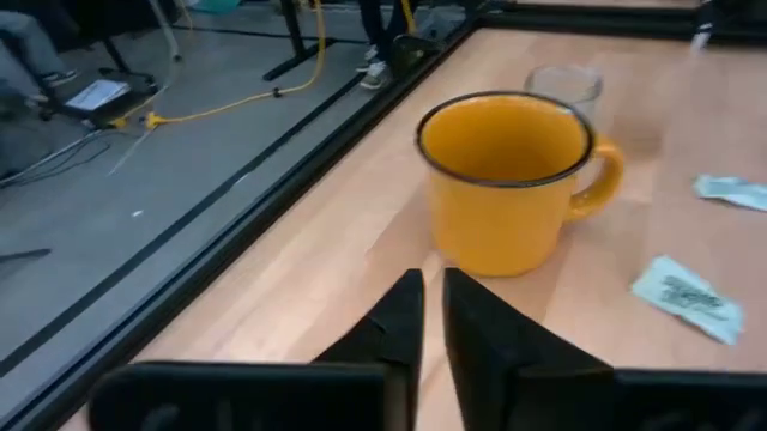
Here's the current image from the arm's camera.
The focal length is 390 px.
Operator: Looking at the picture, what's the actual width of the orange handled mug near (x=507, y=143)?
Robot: Approx. 13.5 cm
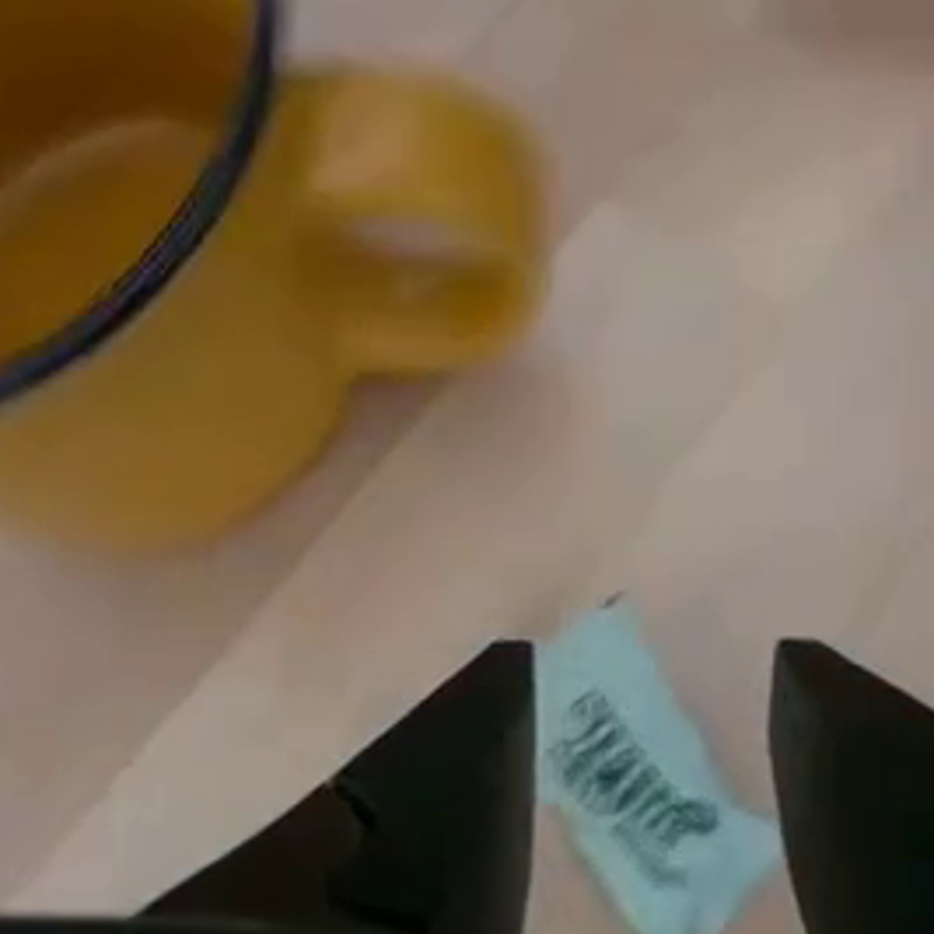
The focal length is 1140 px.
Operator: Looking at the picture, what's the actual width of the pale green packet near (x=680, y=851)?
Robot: Approx. 2.8 cm
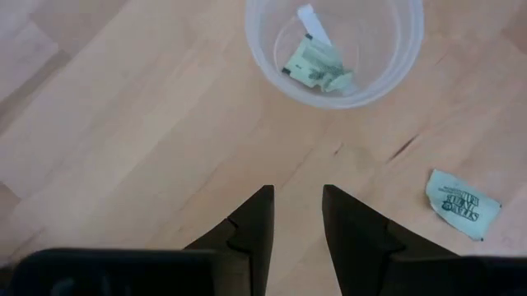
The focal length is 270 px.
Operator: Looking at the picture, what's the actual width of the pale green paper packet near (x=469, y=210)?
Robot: Approx. 3.5 cm
